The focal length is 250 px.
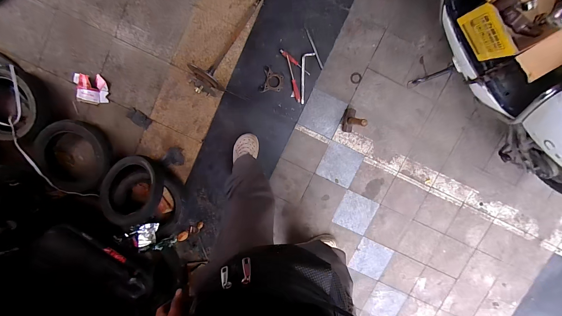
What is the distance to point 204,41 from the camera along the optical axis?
124.0cm

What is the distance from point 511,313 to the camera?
1426 millimetres

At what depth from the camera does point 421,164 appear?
1.32 meters

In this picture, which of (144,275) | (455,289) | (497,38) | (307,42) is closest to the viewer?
(497,38)

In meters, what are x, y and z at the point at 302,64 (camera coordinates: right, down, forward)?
(0.106, -0.464, 1.231)

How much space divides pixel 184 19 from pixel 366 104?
99.4 cm

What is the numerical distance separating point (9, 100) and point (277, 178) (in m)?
1.40

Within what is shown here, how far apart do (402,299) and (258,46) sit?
5.226 feet

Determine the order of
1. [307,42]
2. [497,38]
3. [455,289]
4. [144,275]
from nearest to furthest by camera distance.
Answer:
[497,38]
[144,275]
[307,42]
[455,289]

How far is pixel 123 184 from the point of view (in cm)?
123.3

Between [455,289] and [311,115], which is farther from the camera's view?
[455,289]

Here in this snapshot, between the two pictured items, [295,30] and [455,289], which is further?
[455,289]

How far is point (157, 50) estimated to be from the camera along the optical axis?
1248mm

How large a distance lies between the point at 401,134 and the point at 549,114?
0.55 m

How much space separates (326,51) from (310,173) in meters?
0.62

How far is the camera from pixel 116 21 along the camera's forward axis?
1.24m

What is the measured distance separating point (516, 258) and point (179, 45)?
7.044ft

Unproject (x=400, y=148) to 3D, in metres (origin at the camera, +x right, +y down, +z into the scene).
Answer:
(0.628, -0.052, 1.308)

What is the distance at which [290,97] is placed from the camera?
4.163ft

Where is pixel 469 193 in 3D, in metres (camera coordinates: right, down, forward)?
(1.010, 0.190, 1.338)

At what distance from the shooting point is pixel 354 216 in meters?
1.36

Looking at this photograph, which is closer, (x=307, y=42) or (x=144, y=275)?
(x=144, y=275)

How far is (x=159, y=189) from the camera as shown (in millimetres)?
1227
